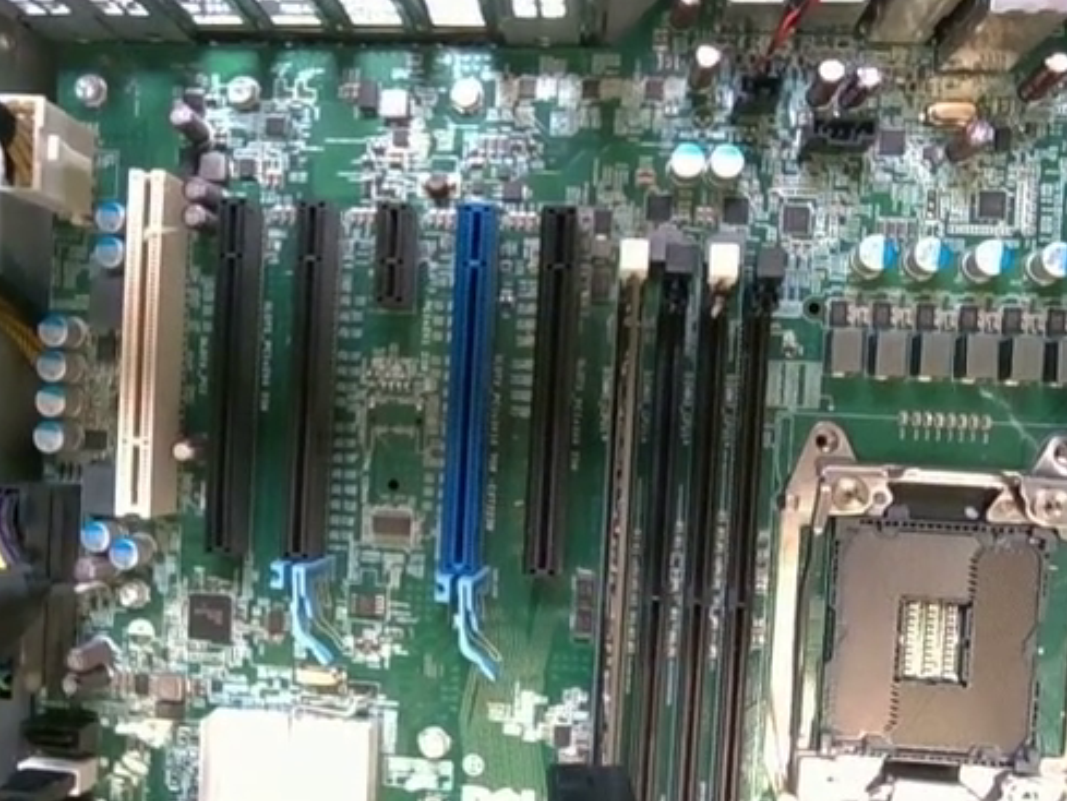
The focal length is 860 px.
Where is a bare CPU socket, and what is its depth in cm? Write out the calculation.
Position in the image: (934, 631)
Edge pixels: (925, 759), (941, 526)
Size in pixels = sqrt((941 - 925)^2 + (759 - 526)^2) = 234 px
Real size ≈ 5.7 cm
Depth = focal length * real size / size in pixels = 860 * 5.7 / 234 = 20.9 cm
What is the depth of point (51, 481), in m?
0.229
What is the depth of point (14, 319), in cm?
21.9
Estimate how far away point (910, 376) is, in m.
0.208
